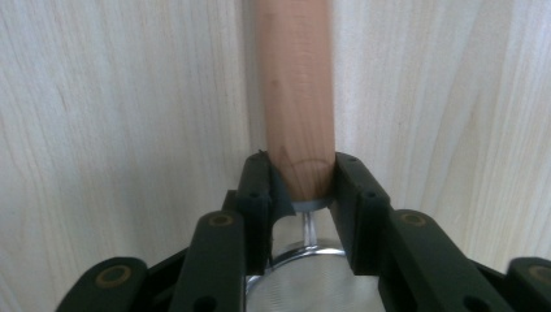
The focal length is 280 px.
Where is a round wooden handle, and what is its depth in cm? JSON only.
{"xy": [293, 29], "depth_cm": 7.9}
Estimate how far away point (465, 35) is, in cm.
10.8
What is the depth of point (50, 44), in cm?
9.4
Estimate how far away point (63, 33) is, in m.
0.09
